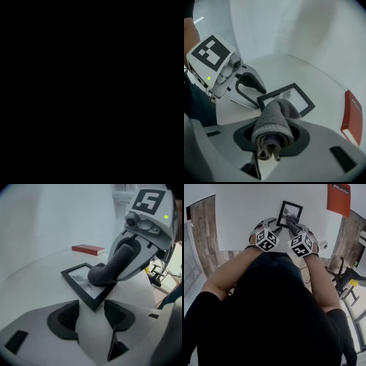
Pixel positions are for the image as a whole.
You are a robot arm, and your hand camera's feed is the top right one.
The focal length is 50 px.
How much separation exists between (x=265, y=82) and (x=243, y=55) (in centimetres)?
138.2

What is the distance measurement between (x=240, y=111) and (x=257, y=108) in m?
0.06

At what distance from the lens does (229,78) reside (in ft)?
0.32

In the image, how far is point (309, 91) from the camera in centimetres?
19.8

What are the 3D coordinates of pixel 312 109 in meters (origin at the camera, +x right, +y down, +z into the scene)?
(0.123, 0.062, 0.152)

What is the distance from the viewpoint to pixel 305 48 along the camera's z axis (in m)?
0.30

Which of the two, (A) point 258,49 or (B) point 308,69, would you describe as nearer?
(B) point 308,69

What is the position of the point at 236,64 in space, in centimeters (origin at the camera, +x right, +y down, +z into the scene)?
(-8.4, -5.7, 9.3)

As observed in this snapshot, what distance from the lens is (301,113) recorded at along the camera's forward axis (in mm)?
138

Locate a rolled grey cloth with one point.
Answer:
(273, 122)

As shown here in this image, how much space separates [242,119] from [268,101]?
10.0 cm

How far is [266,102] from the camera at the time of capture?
6.45 inches

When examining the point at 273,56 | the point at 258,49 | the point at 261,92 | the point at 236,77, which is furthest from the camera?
the point at 258,49

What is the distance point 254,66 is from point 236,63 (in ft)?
0.81

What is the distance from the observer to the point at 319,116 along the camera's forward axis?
140 mm

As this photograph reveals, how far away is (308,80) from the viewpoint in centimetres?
23.6

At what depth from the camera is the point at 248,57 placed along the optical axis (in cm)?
105.8

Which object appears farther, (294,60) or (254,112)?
(294,60)
